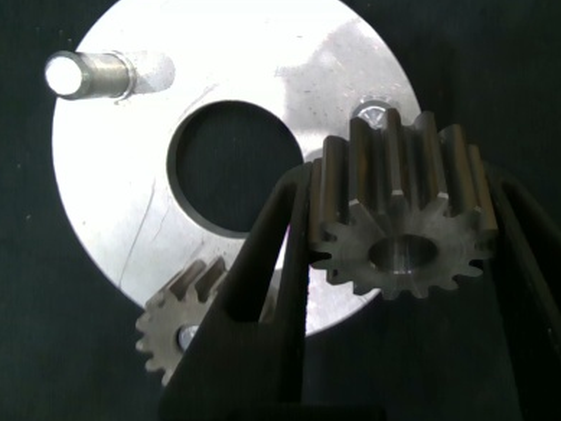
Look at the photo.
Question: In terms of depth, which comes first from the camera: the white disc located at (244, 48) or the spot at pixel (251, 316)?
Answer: The spot at pixel (251, 316).

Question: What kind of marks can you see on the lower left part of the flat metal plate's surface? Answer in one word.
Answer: Scratches

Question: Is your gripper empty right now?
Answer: No, it's holding a gear.

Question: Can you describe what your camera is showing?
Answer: My black gripper fingers are holding a metal gear above a silvery round plate that has a large central hole, a bare upright pin and another gear on it, all against a dark surface.

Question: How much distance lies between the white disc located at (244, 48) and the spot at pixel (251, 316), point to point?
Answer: Approx. 107 mm.

